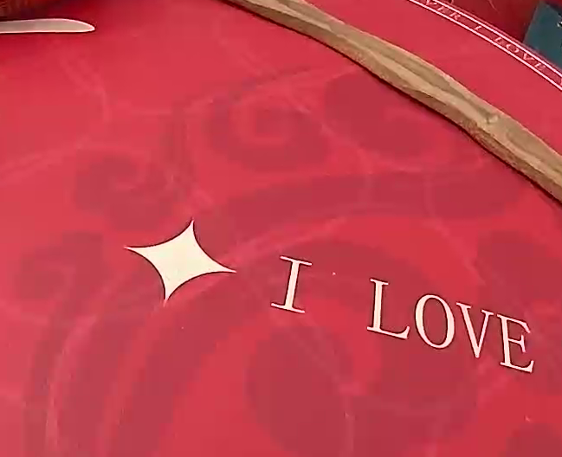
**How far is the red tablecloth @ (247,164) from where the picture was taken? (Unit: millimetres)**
approximately 178 millimetres

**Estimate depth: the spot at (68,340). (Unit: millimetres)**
approximately 123 millimetres

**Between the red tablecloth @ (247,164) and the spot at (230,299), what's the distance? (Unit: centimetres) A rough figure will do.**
approximately 6 centimetres

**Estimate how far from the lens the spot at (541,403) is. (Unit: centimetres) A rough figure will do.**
approximately 14 centimetres

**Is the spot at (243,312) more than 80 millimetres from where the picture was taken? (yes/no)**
yes

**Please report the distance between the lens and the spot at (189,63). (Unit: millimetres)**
approximately 218 millimetres

